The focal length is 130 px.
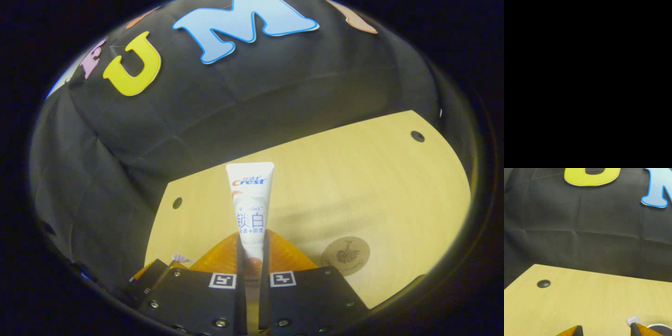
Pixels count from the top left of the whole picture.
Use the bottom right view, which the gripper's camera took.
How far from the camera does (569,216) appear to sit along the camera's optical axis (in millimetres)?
614

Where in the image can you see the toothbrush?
(632, 320)

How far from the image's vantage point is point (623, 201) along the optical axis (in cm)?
53.2

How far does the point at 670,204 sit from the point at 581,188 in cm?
44.0

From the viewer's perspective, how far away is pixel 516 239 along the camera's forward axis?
0.72m

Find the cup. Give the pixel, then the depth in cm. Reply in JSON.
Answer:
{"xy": [663, 331], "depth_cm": 16.4}

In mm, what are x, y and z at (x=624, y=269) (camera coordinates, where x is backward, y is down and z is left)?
(-602, 99, -185)

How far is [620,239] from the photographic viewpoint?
57.6 centimetres

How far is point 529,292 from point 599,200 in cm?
54.1

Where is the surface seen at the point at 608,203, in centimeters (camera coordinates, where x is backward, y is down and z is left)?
(-55.2, -27.0, -9.0)

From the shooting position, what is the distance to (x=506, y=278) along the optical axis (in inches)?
32.04

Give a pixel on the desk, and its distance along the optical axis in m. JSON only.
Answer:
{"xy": [571, 298], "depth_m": 0.385}

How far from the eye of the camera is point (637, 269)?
58.5 cm

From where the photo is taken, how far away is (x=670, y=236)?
510mm

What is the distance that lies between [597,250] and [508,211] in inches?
27.36

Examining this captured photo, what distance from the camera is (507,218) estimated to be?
70.8cm

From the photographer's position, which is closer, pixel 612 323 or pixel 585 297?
pixel 612 323

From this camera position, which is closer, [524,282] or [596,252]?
[524,282]

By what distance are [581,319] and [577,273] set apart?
282 mm

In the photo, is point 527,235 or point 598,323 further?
point 527,235
